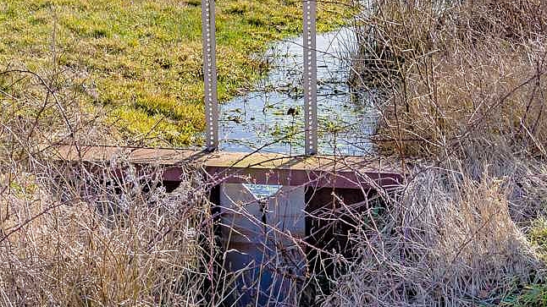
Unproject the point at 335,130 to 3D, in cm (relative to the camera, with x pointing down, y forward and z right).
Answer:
(-14, 559, 37)

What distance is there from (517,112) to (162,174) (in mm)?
1666

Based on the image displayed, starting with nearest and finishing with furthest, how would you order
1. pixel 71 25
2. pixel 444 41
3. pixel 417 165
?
pixel 417 165
pixel 444 41
pixel 71 25

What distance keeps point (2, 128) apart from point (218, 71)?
3.01 meters

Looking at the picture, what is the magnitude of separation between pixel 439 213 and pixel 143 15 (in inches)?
205

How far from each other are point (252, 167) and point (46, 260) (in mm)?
1475

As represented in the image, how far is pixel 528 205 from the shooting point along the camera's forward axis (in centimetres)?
373

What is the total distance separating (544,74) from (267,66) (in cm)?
308

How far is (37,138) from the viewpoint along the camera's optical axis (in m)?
4.33

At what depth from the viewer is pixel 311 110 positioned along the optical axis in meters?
4.54

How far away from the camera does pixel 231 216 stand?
14.4ft

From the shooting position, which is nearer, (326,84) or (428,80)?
(428,80)

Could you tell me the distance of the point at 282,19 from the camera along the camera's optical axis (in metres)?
8.37

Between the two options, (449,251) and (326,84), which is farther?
(326,84)

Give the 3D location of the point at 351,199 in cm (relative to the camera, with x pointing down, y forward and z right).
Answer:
(21, 428, 36)

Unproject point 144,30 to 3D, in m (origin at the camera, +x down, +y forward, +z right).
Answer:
(-1.01, 7.81, -1.06)

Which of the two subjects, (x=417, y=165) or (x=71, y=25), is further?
(x=71, y=25)

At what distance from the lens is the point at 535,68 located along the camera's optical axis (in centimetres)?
430

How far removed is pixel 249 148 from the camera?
5.43 m

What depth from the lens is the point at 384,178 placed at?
165 inches

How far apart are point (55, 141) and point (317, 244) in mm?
1225

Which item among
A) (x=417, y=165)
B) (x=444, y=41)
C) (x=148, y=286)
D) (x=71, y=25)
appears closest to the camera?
(x=148, y=286)

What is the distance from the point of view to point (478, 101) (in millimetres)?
4278
